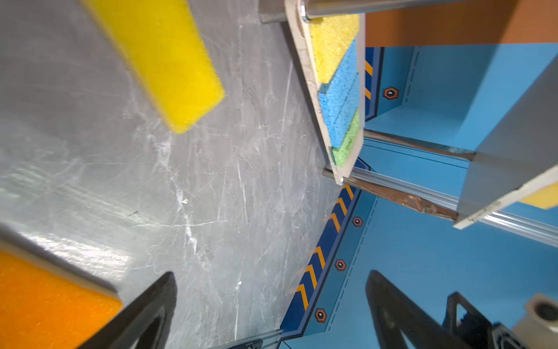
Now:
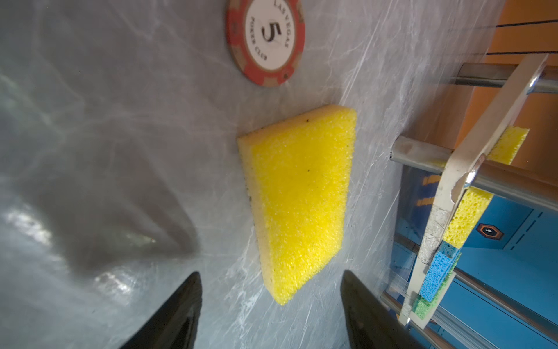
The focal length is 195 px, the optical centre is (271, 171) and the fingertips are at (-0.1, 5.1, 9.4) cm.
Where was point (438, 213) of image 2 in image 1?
[302, 55]
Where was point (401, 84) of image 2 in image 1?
out of view
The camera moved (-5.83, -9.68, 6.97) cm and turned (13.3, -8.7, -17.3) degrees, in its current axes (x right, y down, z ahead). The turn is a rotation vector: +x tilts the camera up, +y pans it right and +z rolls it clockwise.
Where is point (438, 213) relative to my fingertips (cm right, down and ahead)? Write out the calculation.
Match in image 1: (302, 55)
Lens distortion: small, but non-square pixels can throw off triangulation
Estimated depth ≈ 19.8 cm
Right of the camera ≈ 16.9 cm
Down from the camera ≈ 4.0 cm
Offset = (right, down, depth) - fingertips = (16.9, 4.0, 19.8) - (-0.1, 5.1, 9.4) = (17.0, -1.1, 10.4) cm
If I closed now, would that point be between the fingertips? no
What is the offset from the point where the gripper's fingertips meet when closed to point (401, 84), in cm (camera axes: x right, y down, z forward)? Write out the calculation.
Match in image 1: out of view, so can't triangulate
Estimated depth ≈ 17.5 cm
Right of the camera ≈ 11.6 cm
Down from the camera ≈ -7.3 cm
Offset = (right, down, depth) - fingertips = (11.6, -7.3, 17.5) - (-0.1, 5.1, 9.4) = (11.7, -12.4, 8.1) cm
If I closed now, would that point be between the fingertips? no
